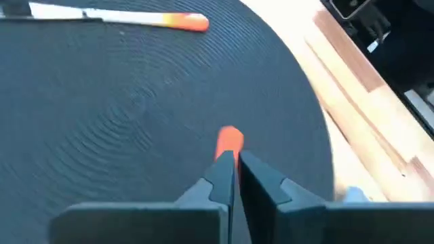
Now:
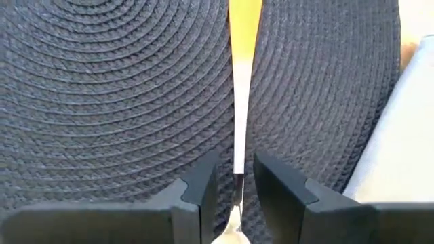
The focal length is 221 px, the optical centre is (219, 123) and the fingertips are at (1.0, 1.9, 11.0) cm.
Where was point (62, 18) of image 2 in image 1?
[104, 132]
